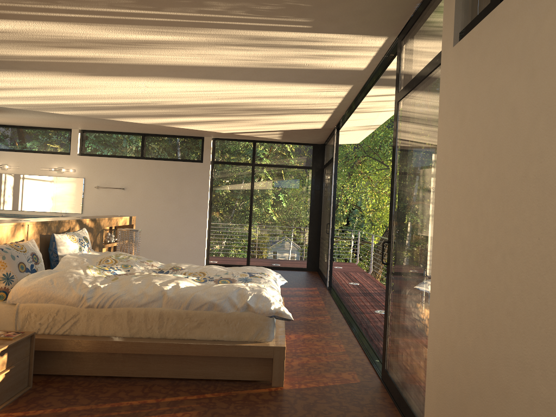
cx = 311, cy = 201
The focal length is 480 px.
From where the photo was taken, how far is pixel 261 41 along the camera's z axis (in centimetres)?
329

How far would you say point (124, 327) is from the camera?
3.23 meters

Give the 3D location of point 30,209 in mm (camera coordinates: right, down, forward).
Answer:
(-5213, 148, 8888)

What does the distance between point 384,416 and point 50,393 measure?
2014 mm

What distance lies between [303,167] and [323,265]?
2.10m

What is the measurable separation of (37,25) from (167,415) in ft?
7.51

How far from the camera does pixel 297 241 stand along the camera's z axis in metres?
9.33

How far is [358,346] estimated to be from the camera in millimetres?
4266

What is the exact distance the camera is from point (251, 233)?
9.27 m

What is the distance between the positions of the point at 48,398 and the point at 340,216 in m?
42.9

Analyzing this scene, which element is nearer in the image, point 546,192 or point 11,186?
point 546,192

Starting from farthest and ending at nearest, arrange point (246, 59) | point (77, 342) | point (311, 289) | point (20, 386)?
point (311, 289) → point (246, 59) → point (77, 342) → point (20, 386)

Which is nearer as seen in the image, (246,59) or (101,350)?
(101,350)

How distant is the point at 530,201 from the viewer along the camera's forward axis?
4.80 feet

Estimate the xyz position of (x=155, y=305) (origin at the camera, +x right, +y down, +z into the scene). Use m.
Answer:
(-1.07, 0.71, 3.28)

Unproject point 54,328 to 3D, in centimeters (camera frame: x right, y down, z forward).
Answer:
(-172, 85, 320)

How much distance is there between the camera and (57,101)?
4.28m

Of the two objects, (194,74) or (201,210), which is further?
(201,210)

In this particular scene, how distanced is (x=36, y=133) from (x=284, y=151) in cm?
468

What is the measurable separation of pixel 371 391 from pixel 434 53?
7.15ft

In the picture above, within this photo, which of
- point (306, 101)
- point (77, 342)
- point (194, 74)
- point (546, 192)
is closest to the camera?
point (546, 192)

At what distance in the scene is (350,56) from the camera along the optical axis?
3.85 metres

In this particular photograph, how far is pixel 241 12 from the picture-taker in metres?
2.77
